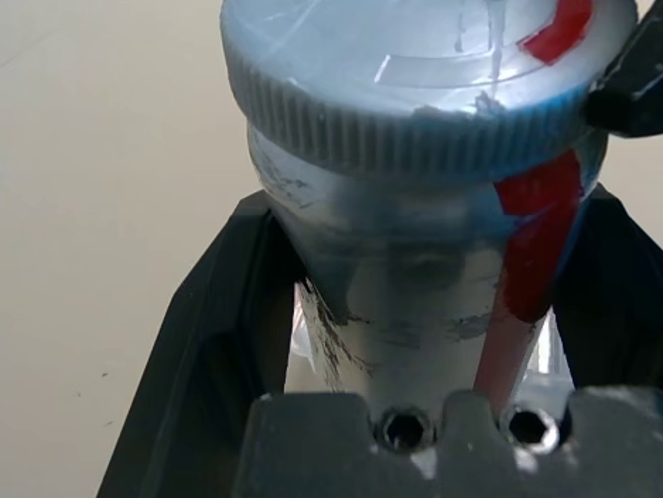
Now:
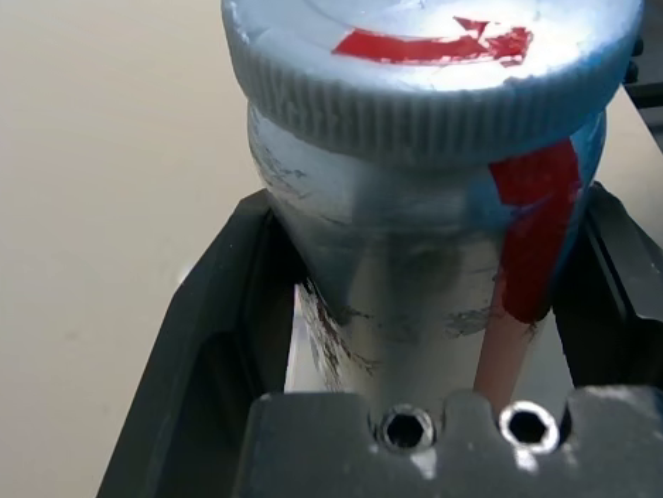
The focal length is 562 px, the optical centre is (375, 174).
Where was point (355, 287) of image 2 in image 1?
on the gripper
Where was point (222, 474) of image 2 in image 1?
on the gripper
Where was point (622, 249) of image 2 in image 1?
on the gripper
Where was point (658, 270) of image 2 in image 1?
on the gripper
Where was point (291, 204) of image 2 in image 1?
on the gripper
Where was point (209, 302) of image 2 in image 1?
on the gripper
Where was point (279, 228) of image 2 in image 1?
on the gripper
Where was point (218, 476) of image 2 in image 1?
on the gripper
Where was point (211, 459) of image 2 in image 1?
on the gripper
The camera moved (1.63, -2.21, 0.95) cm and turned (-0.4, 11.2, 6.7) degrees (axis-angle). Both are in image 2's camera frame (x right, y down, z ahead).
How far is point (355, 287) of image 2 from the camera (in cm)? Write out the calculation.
Same point in image 1: it moves with the camera, so can't triangulate
Depth by eye ~ 9.5 cm
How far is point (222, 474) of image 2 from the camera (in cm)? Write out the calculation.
Same point in image 1: it moves with the camera, so can't triangulate
Depth by eye ~ 8.4 cm
